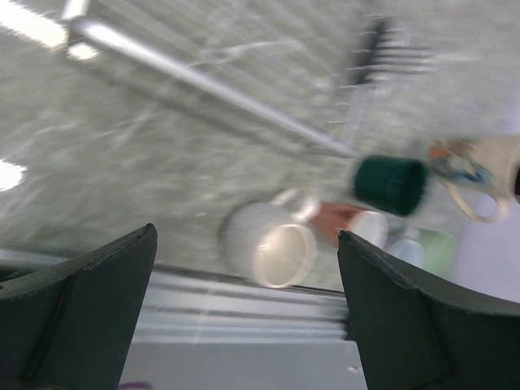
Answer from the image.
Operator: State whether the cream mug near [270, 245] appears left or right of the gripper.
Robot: Right
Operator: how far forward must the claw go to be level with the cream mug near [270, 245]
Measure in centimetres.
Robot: 10.1 centimetres
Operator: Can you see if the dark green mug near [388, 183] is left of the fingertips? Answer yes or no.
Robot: No
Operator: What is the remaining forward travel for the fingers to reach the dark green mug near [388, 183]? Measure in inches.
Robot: 8.8 inches
